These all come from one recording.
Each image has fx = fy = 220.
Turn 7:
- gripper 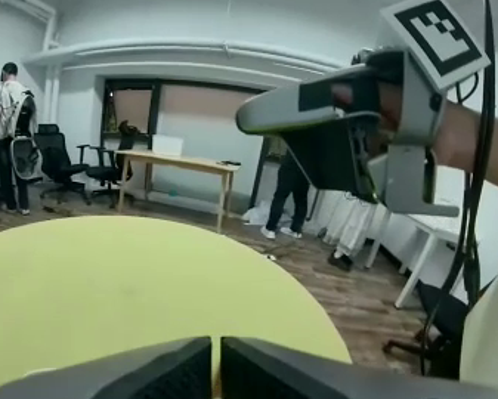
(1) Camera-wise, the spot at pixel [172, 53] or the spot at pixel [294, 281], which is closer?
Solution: The spot at pixel [294, 281].
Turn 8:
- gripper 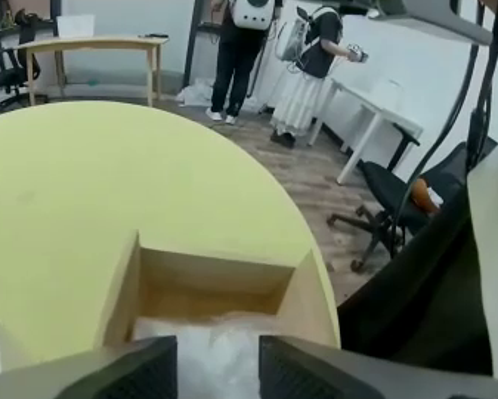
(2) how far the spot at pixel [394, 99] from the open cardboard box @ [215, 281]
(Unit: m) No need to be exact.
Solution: About 2.2 m.
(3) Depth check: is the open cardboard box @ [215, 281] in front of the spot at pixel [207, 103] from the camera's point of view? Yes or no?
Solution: Yes.
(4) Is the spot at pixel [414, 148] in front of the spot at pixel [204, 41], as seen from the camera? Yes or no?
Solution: Yes.
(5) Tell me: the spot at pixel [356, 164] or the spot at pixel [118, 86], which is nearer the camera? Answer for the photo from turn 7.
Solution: The spot at pixel [356, 164].
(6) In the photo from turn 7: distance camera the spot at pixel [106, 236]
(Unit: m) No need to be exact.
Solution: About 0.5 m.
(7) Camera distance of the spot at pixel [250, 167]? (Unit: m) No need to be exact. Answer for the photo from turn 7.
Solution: About 3.1 m.
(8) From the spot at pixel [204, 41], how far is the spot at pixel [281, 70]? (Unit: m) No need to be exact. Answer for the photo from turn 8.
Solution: About 1.0 m.
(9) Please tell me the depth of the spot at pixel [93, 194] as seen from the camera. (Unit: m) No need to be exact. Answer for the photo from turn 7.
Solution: About 2.5 m.
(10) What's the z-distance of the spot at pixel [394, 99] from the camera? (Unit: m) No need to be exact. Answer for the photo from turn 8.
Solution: About 1.7 m.
